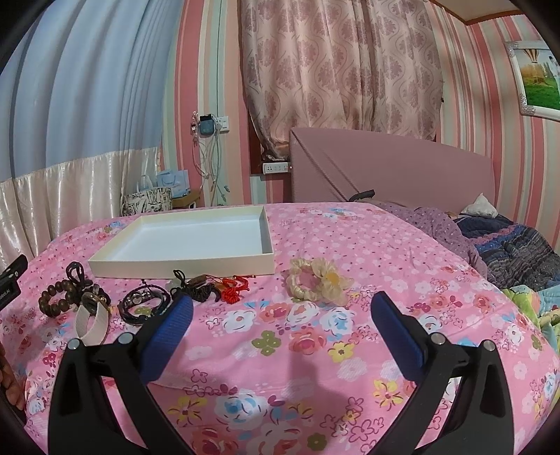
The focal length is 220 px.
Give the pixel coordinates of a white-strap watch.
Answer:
[91,320]

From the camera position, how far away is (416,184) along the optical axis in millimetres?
1180

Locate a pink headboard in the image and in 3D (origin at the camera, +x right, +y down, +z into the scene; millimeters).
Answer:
(384, 167), at (621, -373, 1152)

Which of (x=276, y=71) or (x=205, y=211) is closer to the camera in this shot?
(x=205, y=211)

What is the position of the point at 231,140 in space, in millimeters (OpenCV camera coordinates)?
(-281, -510, 1129)

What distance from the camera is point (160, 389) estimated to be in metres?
0.125

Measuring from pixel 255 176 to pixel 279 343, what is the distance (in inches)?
44.27

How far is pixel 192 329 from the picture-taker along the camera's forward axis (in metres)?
0.200

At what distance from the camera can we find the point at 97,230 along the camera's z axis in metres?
0.430

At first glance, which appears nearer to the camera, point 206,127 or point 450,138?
point 206,127

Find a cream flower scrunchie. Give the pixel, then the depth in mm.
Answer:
[317,280], 261 mm

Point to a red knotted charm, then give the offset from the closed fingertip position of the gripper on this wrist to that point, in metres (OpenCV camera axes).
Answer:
(235,289), offset (-0.059, 0.039, 0.134)

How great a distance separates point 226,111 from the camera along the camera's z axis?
41.85 inches

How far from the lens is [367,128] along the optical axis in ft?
3.815

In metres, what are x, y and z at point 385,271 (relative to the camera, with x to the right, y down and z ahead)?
(0.154, 0.060, 0.289)

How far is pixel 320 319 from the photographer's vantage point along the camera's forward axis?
0.702ft

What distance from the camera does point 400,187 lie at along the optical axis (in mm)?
1178

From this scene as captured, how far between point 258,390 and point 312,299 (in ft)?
0.418

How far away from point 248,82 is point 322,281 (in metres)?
1.120

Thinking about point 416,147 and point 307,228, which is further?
point 416,147

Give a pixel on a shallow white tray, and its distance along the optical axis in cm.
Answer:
(182, 267), 28.1 cm

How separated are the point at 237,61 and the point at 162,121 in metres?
0.567
